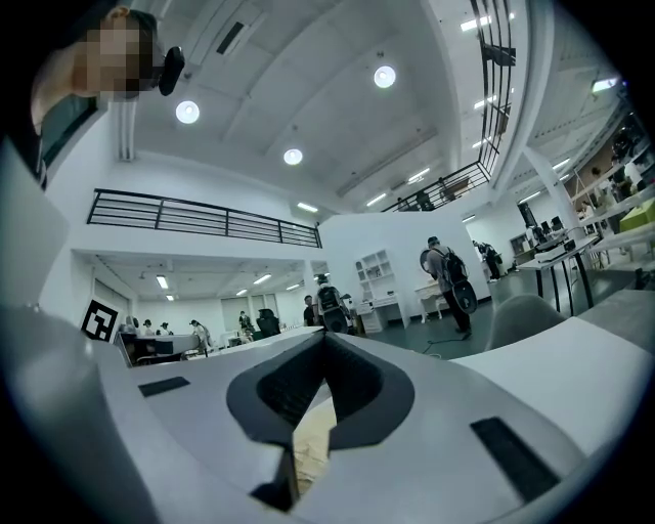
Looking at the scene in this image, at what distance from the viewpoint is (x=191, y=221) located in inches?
108.13

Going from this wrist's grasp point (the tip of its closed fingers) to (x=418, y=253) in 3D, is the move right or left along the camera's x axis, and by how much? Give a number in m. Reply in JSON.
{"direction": "right", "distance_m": 2.188}

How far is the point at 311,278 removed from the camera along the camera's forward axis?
14.752 feet

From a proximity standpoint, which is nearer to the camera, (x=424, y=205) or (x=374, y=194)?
(x=424, y=205)

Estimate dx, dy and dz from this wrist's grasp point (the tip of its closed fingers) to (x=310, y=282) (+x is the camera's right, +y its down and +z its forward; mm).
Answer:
(-462, 653, 4319)

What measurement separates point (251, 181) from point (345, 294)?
179.57 inches

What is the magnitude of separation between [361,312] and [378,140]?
622.9cm

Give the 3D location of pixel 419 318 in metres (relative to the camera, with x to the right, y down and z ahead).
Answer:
(2.207, 1.439, 3.232)

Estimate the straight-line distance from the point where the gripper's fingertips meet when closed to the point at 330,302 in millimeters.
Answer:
2317

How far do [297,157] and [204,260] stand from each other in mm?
3674

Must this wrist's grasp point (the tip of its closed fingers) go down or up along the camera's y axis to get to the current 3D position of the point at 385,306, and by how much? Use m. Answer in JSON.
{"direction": "down", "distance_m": 1.219}

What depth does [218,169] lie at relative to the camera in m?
3.456

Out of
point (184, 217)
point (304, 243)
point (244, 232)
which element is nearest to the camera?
point (184, 217)

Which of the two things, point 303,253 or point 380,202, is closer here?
point 303,253

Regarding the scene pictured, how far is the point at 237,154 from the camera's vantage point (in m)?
3.996

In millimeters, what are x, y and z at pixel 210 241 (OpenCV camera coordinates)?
(-2456, -373, 2797)

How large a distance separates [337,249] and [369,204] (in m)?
5.169

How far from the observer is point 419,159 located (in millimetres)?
5970

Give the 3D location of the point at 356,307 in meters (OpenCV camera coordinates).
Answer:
(0.736, 1.204, 3.662)

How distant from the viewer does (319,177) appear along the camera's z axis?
6.516 metres

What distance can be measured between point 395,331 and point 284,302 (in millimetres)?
6935

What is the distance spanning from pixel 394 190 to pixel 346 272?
5979 millimetres

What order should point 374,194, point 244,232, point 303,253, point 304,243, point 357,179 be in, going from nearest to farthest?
point 244,232, point 303,253, point 304,243, point 357,179, point 374,194

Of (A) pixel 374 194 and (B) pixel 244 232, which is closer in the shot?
(B) pixel 244 232

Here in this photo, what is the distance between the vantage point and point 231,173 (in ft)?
12.312

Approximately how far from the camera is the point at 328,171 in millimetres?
6248

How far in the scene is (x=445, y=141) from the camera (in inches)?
183.37
